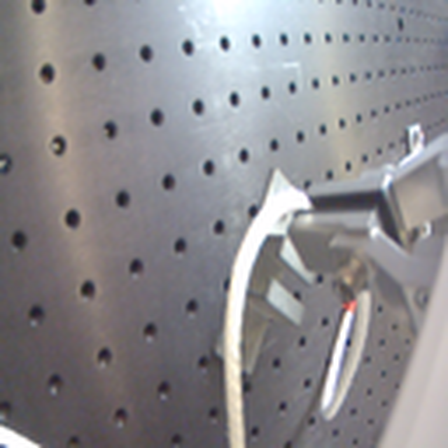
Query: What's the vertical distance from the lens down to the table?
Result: 159 mm
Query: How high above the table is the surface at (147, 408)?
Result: 0 mm
